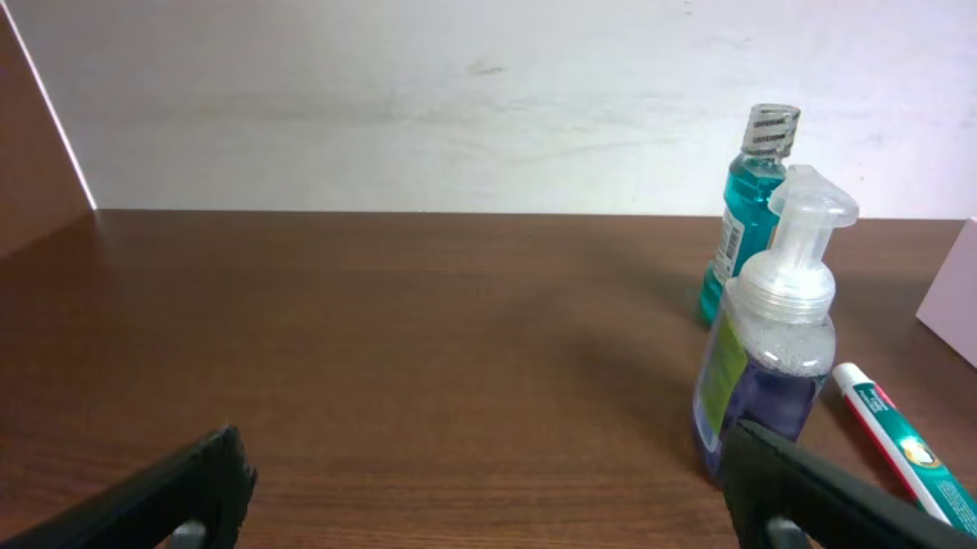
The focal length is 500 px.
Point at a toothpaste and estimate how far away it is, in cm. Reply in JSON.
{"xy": [901, 449], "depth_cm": 28.6}
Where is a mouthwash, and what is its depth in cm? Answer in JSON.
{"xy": [745, 214], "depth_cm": 36.0}
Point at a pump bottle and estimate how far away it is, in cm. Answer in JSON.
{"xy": [770, 330], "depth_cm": 23.6}
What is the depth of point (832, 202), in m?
0.229
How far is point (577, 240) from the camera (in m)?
0.567
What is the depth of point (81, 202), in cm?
64.4
